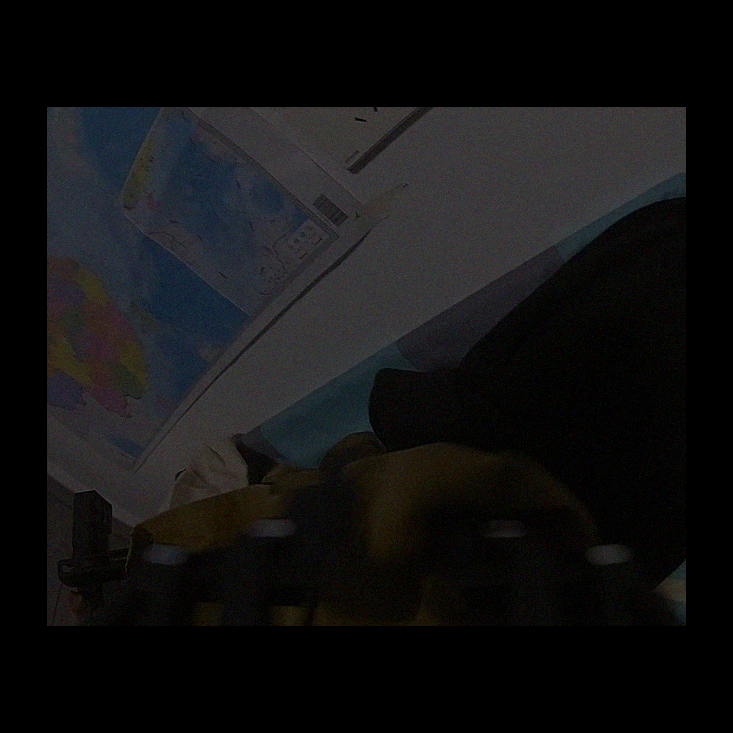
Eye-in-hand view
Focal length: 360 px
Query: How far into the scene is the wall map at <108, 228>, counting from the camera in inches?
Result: 10.5
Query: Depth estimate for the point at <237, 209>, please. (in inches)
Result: 9.4
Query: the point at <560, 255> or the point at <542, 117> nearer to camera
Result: point at <542, 117>
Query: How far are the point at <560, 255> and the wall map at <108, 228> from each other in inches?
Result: 15.8
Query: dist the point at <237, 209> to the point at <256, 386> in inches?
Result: 8.9
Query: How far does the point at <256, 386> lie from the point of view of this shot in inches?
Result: 16.2
